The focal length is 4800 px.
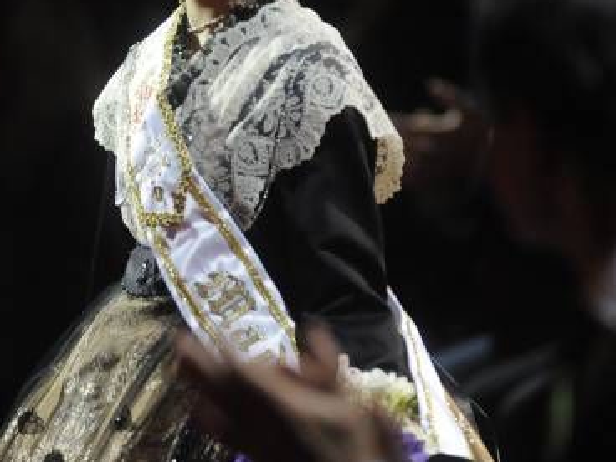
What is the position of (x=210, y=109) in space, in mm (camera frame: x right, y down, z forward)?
(-128, -158, 6252)

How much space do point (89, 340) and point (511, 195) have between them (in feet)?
7.94

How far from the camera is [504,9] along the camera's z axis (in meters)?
3.86

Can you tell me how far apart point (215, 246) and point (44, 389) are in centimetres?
36

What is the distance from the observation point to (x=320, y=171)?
604 centimetres

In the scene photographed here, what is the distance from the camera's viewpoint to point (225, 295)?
6012 mm

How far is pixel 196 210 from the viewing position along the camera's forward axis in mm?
6120

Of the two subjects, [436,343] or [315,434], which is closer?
[315,434]

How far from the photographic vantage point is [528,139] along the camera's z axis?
152 inches

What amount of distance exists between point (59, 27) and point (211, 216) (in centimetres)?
478

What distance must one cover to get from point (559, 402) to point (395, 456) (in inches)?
9.6

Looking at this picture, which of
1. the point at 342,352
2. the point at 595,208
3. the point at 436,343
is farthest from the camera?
the point at 436,343

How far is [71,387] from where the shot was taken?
244 inches

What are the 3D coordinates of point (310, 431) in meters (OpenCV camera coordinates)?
(0.00, 0.17, 4.03)

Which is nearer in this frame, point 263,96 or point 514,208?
point 514,208

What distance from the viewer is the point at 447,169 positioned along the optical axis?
8.28m

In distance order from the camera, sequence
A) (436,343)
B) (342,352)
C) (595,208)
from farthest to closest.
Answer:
(436,343), (342,352), (595,208)

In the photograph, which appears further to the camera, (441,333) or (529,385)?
(441,333)

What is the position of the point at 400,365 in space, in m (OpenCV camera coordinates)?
(0.11, 0.16, 5.82)

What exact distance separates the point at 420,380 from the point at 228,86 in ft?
1.79

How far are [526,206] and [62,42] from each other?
274 inches

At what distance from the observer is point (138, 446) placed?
5984mm

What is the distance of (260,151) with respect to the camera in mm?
6105
